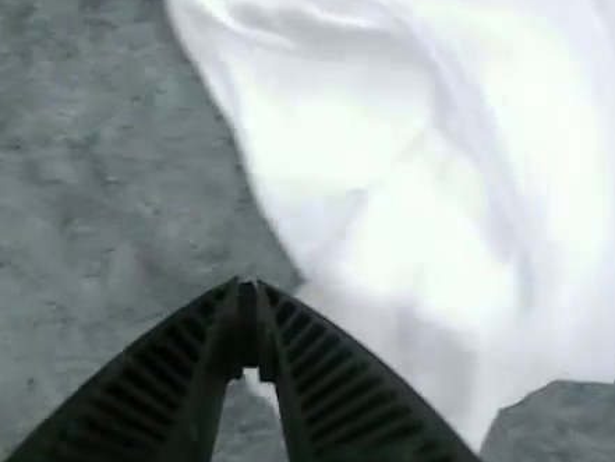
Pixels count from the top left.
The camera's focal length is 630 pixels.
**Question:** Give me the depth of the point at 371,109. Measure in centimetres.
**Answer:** 15.1 centimetres

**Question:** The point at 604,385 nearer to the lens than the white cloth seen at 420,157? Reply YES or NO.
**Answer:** NO

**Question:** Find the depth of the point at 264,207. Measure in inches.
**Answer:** 6.4 inches

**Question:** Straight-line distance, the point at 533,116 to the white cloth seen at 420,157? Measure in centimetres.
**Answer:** 2.7 centimetres

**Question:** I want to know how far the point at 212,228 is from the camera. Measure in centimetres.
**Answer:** 16.8 centimetres

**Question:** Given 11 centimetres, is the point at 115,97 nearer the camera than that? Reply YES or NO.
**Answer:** NO

